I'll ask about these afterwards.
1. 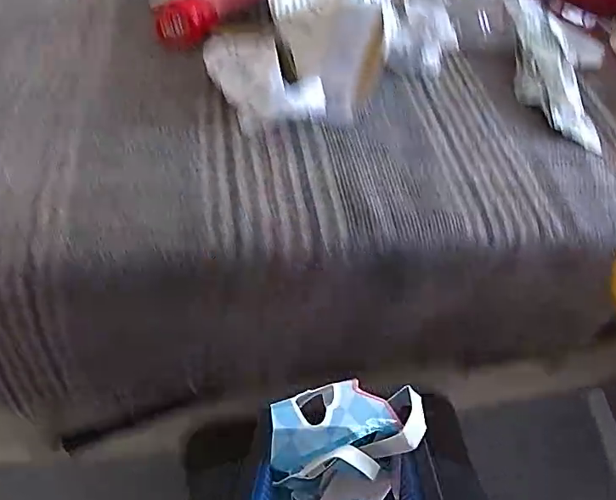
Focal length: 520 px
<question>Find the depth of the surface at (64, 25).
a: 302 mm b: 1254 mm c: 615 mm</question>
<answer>a</answer>
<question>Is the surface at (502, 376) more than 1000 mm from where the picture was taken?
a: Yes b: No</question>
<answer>b</answer>
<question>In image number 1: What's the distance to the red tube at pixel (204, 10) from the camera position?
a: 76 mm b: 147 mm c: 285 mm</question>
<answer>c</answer>
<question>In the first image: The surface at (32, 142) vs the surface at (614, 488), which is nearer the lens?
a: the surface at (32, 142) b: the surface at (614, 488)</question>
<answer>a</answer>
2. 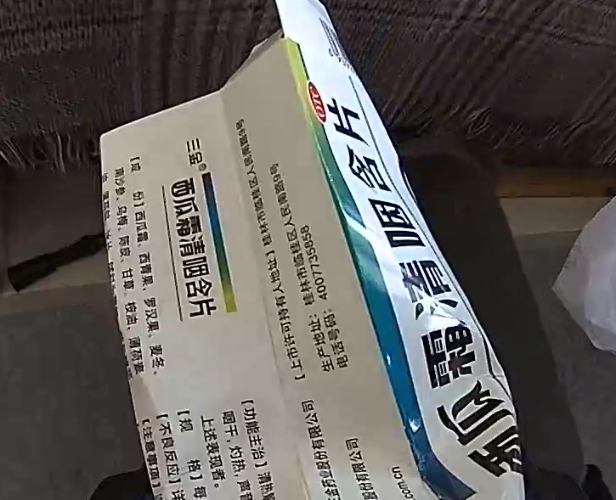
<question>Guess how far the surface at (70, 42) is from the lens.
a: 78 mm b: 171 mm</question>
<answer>b</answer>
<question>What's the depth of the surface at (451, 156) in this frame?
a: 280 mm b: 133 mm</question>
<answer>a</answer>
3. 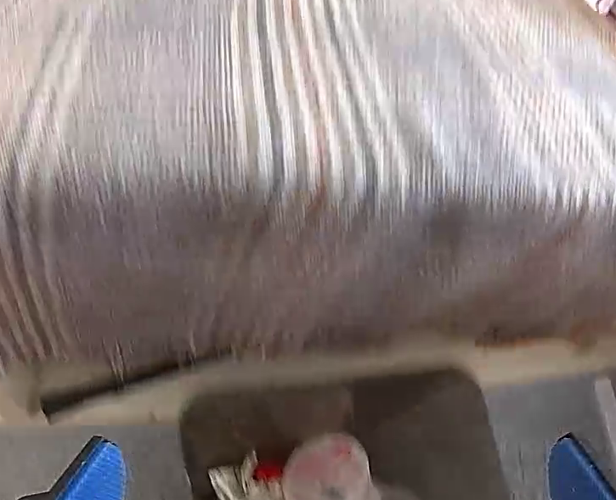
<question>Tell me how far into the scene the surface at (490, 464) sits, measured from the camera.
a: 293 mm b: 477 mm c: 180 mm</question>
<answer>a</answer>
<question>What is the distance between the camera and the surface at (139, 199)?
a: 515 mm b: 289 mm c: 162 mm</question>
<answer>c</answer>
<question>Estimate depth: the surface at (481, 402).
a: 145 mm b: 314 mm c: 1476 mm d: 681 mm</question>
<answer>b</answer>
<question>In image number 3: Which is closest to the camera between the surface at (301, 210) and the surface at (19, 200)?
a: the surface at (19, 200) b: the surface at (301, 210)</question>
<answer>a</answer>
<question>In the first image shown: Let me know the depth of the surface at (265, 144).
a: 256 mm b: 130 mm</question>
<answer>a</answer>
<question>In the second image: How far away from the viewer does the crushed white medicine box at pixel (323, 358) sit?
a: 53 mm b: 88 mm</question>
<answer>b</answer>
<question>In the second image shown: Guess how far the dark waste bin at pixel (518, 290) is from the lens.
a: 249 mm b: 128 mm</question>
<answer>a</answer>
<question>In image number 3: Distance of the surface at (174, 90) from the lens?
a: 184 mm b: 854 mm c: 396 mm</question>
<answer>a</answer>
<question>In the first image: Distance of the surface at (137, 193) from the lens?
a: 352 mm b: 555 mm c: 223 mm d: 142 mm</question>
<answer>c</answer>
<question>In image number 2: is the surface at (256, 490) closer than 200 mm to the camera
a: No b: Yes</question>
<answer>b</answer>
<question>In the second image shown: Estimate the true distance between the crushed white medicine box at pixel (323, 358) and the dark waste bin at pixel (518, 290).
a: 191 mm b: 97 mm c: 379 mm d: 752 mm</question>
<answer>a</answer>
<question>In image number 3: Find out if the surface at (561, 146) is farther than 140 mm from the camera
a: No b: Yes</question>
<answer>b</answer>
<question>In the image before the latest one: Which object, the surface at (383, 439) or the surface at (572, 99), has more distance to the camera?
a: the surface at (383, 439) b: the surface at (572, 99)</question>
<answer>b</answer>
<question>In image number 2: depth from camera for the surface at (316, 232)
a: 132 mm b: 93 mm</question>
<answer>b</answer>
